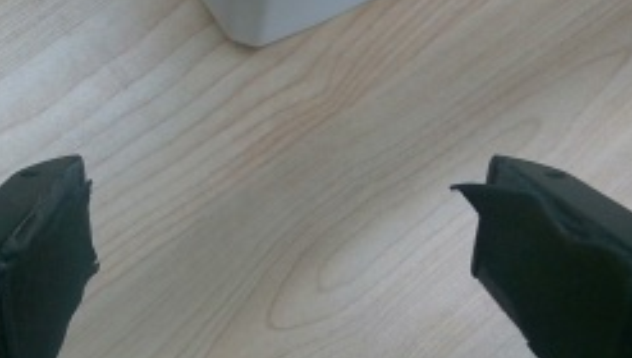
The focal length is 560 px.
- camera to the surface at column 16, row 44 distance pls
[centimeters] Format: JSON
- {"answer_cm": 19.5}
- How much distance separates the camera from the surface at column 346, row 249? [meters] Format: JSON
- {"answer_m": 0.200}
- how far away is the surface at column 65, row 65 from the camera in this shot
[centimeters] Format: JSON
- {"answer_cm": 19.6}
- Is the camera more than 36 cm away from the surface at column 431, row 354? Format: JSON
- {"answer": false}
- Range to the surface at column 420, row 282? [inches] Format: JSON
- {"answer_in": 8.0}
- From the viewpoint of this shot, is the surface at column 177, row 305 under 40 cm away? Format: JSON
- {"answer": true}
